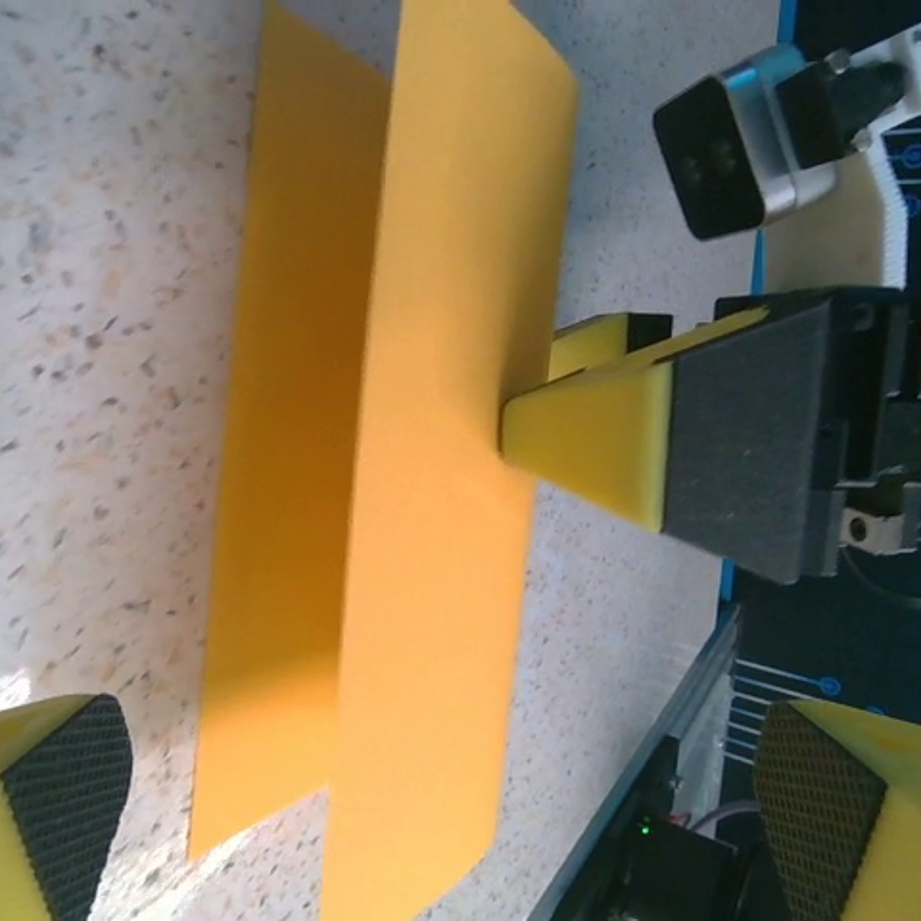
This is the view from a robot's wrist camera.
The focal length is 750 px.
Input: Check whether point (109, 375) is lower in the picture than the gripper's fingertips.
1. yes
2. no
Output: 2
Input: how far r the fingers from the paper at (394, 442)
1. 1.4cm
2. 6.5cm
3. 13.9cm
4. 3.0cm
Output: 2
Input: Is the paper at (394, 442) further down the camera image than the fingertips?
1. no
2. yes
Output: 1
